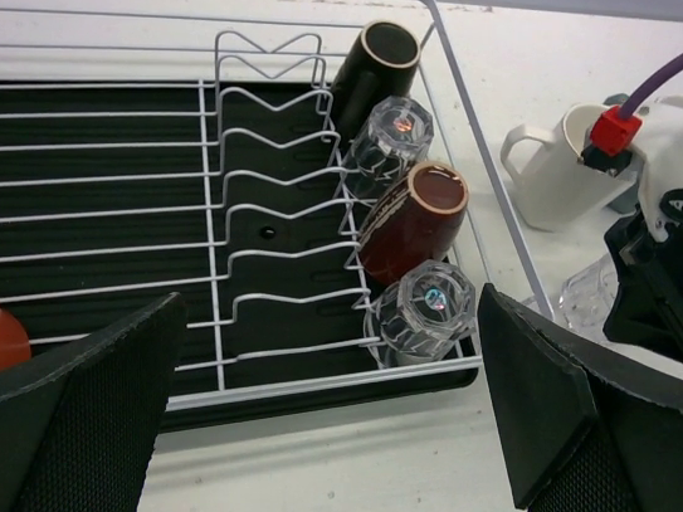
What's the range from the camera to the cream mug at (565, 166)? 40.8 centimetres
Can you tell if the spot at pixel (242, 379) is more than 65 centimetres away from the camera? no
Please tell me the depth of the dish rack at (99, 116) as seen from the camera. 40.2 centimetres
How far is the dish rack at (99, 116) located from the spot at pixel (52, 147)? 4.6 centimetres
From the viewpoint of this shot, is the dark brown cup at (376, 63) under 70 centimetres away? yes
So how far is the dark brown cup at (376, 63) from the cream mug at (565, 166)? 18.3 centimetres
